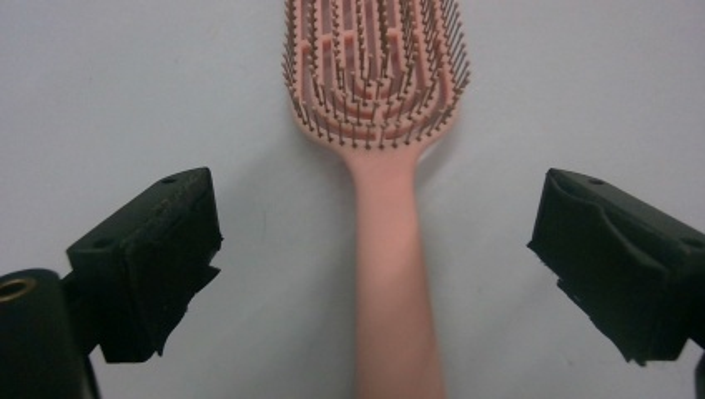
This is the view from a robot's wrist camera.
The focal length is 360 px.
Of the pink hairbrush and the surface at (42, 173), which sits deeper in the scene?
the surface at (42, 173)
